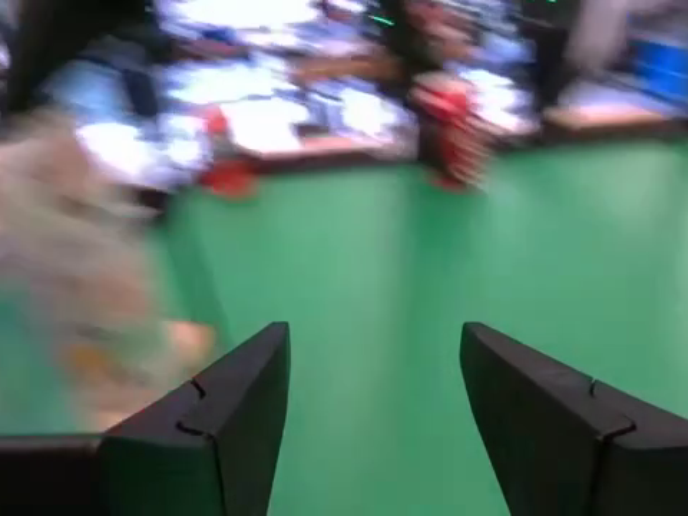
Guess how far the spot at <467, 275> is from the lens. The spot at <467, 275> sits about 16.1 inches away.
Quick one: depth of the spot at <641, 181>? Depth: 21.0 inches.
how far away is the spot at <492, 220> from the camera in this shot Looks like 19.6 inches.
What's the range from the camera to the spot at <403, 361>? 12.7 inches from the camera.
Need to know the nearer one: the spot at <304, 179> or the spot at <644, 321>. It looks like the spot at <644, 321> is nearer.
